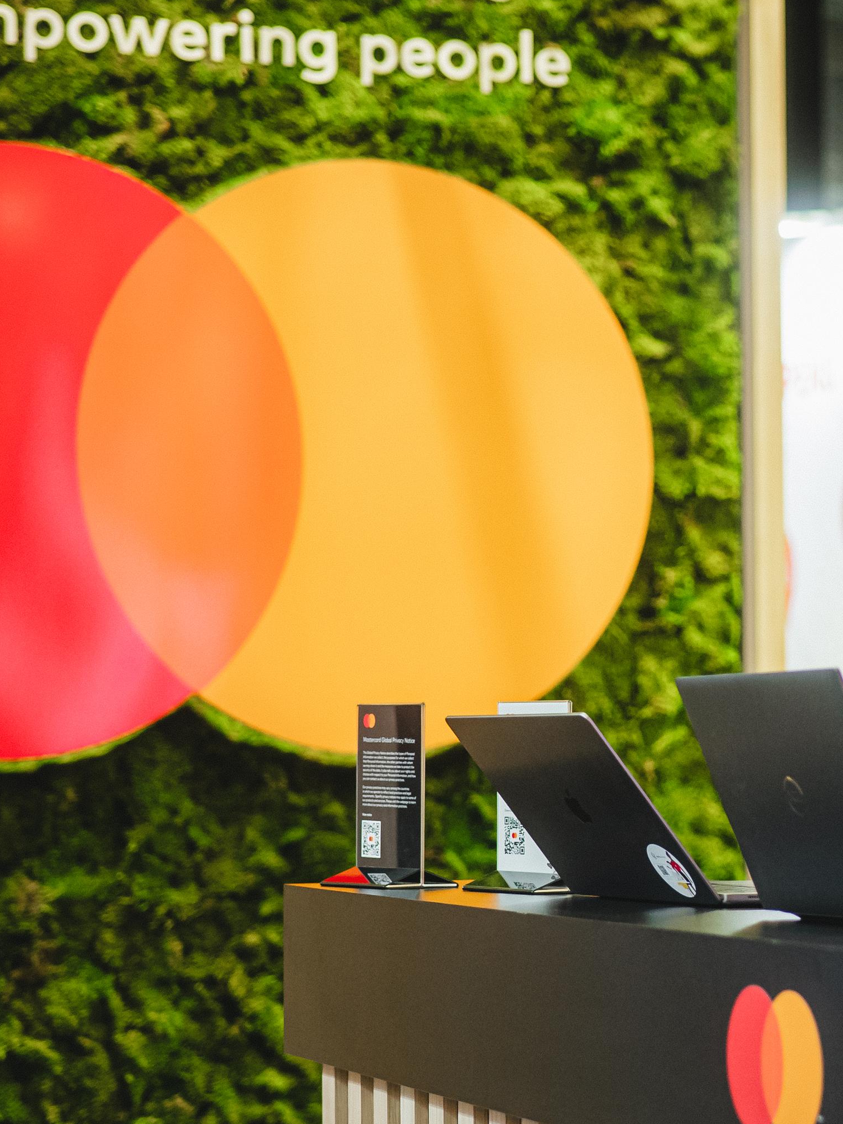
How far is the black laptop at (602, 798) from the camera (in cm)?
220.3
